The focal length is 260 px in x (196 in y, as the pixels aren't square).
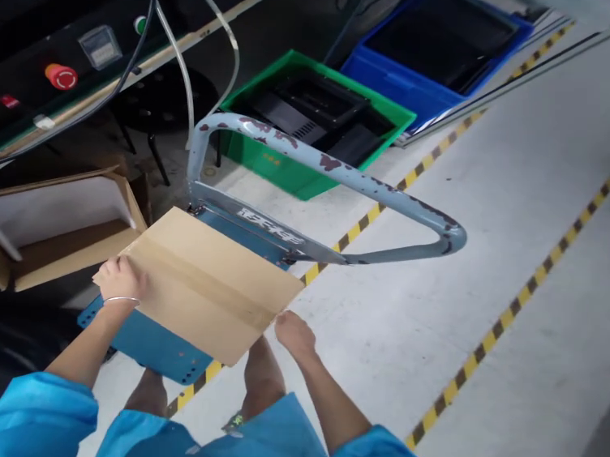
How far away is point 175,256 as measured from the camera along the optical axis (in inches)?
19.69

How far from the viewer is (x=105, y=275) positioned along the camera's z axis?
0.394 metres

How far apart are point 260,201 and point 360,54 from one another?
82.7 cm

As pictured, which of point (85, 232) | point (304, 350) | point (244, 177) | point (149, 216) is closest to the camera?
point (304, 350)

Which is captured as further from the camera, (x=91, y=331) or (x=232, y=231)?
(x=232, y=231)

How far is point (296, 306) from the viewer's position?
115.8cm

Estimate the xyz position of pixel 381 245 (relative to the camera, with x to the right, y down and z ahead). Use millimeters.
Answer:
(319, 97, 1347)

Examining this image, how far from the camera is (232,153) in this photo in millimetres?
1086

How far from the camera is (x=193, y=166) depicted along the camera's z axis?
44.1 cm

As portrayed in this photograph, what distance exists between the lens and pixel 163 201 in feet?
3.267

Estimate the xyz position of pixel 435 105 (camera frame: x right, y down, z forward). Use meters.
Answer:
(0.478, -0.634, 1.176)

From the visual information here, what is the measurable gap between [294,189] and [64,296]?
114.7 cm

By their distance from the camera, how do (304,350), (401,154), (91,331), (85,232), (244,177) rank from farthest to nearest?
1. (401,154)
2. (244,177)
3. (85,232)
4. (304,350)
5. (91,331)

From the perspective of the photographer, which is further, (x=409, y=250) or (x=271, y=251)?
(x=271, y=251)

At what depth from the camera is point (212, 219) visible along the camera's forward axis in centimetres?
87.9

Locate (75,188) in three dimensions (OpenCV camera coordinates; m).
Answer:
(-0.745, -0.175, 0.672)

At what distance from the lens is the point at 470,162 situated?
1.577m

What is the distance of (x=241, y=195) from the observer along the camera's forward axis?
3.756 ft

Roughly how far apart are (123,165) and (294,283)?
30.75 inches

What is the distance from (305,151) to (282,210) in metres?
0.906

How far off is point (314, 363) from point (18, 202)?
0.910 meters

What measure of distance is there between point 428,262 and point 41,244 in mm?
1618

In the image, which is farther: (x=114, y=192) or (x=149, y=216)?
(x=114, y=192)
